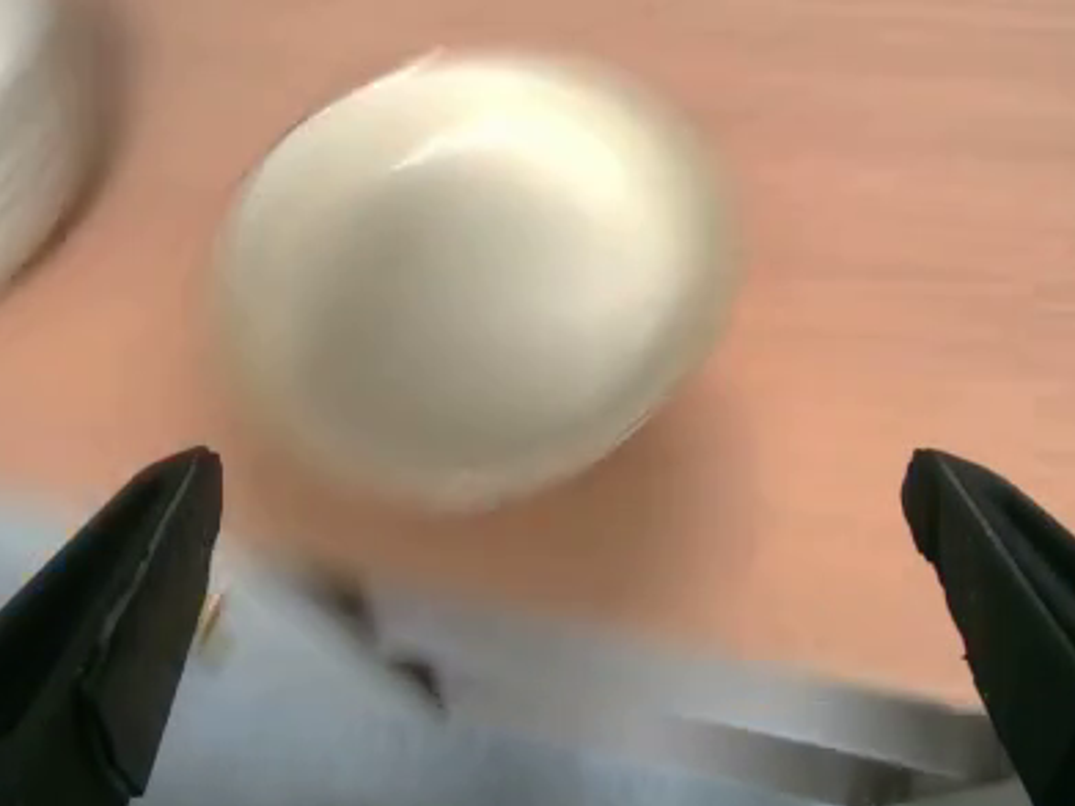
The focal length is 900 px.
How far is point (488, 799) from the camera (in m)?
0.959
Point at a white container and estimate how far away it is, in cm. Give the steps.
Pixel: (479, 251)
Opposite edges: (236, 387), (711, 168)
Size in pixels = √((711 − 236)² + (387 − 168)²) = 523 px
True size ≈ 14.9 cm
Distance = focal length × true size / size in pixels = 900 × 14.9 / 523 = 25.6 cm
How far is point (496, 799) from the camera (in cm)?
95.8
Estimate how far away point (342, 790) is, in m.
0.980
